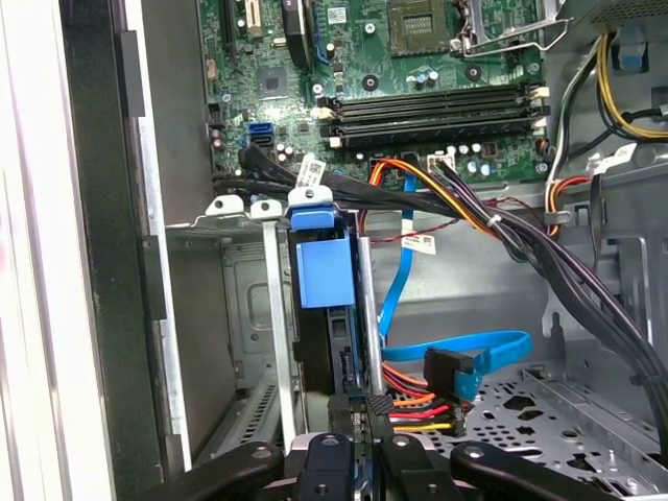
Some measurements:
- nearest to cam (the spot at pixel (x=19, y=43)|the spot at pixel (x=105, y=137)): The spot at pixel (x=105, y=137)
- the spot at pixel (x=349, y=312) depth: 17.0 centimeters
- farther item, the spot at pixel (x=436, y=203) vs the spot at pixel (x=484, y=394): The spot at pixel (x=484, y=394)
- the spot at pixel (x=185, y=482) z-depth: 9.2 centimeters
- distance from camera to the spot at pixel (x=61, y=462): 33.4 centimeters
